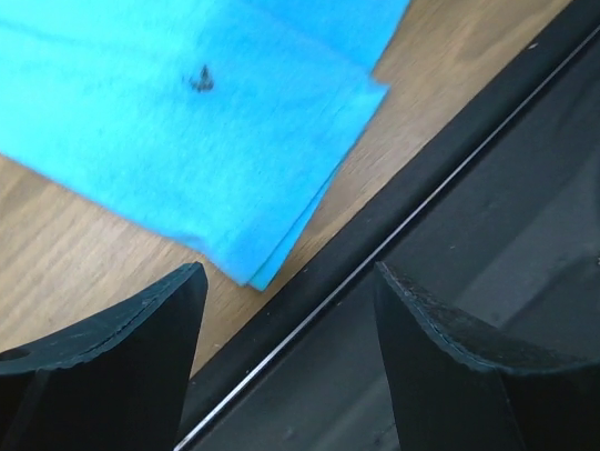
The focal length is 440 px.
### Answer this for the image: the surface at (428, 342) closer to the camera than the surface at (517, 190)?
Yes.

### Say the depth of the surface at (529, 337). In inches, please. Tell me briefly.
Approximately 8.1 inches.

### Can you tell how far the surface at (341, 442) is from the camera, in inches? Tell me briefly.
It's 8.0 inches away.

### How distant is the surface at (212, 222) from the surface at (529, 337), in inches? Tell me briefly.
I'd say 6.3 inches.

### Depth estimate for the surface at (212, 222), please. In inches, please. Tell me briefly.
It's roughly 7.4 inches from the lens.

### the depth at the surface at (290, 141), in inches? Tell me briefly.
Its depth is about 7.3 inches.

